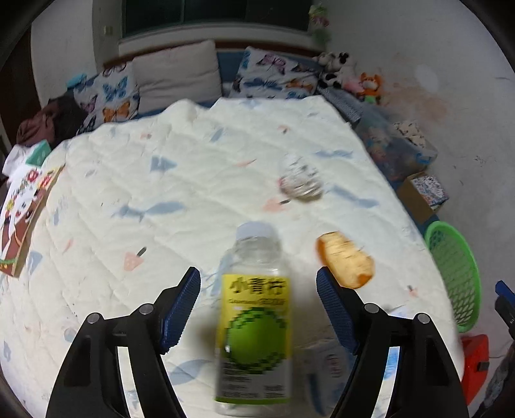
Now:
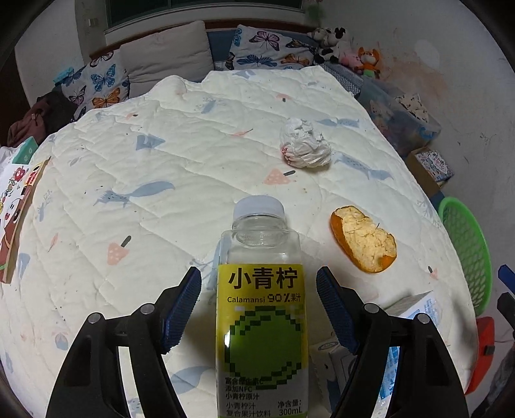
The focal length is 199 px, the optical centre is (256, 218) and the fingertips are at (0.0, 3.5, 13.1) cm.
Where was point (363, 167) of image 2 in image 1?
[352, 196]
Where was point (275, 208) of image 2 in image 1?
[270, 232]
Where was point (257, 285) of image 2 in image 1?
[252, 291]
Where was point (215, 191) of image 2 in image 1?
[220, 215]
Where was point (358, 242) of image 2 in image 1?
[340, 263]
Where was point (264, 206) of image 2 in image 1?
[261, 231]
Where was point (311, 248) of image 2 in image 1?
[299, 265]
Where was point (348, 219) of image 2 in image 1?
[332, 243]
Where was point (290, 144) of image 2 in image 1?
[286, 178]
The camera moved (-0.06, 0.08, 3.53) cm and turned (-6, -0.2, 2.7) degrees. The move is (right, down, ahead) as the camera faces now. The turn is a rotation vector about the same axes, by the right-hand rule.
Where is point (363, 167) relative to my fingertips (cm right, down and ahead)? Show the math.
Same point in image 1: (352, 196)
Lens distortion: too large to triangulate
Depth by eye ≈ 23.0 cm
Right of the camera ≈ 14.1 cm
Down from the camera ≈ -6.8 cm
Offset = (right, down, depth) - fingertips = (14.1, -6.8, 23.0) - (0.0, 3.5, 13.1) = (14.1, -10.3, 9.9) cm
Is that point where the fingertips would close? no
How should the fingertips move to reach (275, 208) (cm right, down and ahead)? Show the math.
Same point in image 1: (270, 232)
Lens distortion: small
Corrected for the turn = (270, 232) rotated by (6, 0.2, -2.7) degrees = (271, 210)
Parallax in x = 271 - 275 = -4 px, too small to triangulate
Depth by eye ≈ 14.0 cm
Right of the camera = (x - centre x) * depth / focal length = (275 - 256) * 14.0 / 199 = 1.3 cm
Down from the camera = (y - centre y) * depth / focal length = (208 - 218) * 14.0 / 199 = -0.7 cm
Offset = (right, down, depth) - fingertips = (1.3, -0.7, 14.0) - (0.0, 3.5, 13.1) = (1.3, -4.2, 0.9) cm
Is that point where the fingertips would close? no
